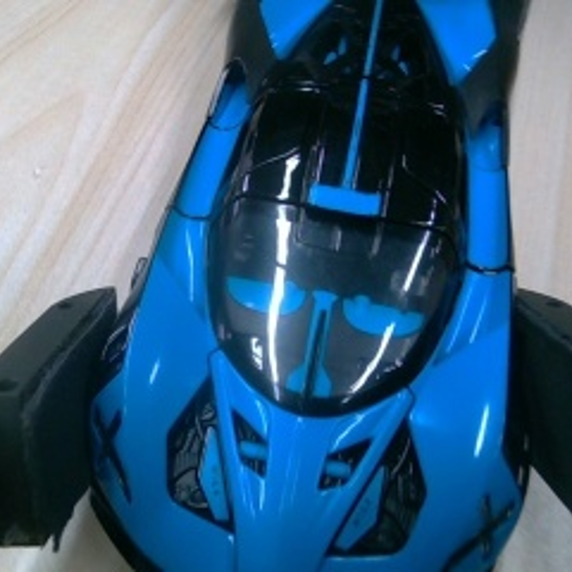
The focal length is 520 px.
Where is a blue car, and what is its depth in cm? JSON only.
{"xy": [306, 446], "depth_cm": 6.8}
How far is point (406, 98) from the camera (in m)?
0.083
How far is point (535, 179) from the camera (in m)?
0.134
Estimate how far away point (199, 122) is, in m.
0.142
